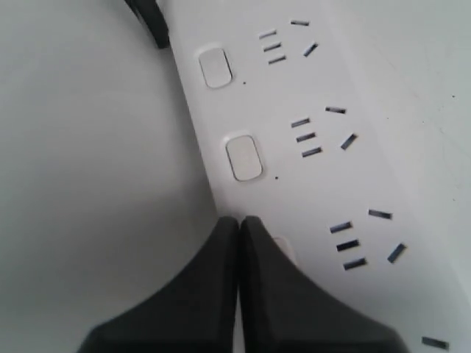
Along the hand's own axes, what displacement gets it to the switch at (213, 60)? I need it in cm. left: 0.9 / up: 6.0 / forward: 5.3
